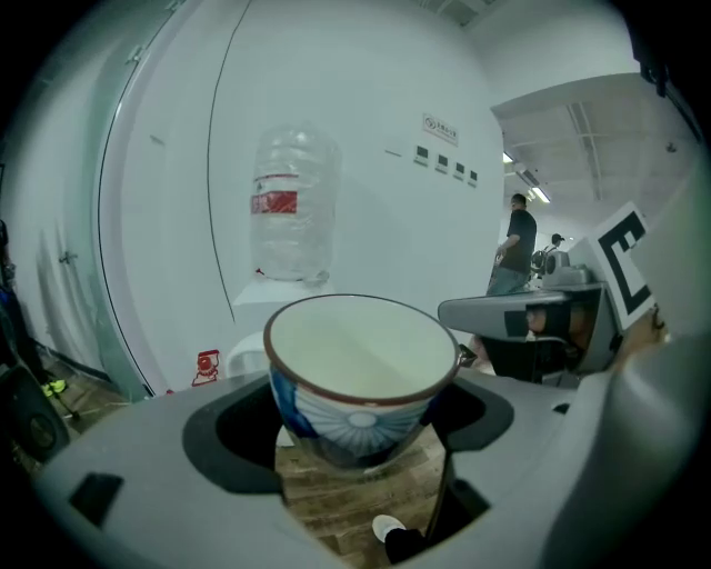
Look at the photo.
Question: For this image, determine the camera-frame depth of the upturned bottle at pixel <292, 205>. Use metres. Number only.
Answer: 0.378

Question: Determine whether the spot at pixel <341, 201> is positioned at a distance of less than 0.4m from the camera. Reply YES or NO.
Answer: NO.

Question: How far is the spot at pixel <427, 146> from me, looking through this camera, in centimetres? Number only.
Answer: 66.6

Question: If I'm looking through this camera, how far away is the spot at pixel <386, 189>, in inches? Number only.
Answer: 26.9

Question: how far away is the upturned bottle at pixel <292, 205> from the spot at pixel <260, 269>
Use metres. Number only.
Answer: 0.211

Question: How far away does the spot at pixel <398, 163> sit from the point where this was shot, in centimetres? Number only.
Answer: 65.8

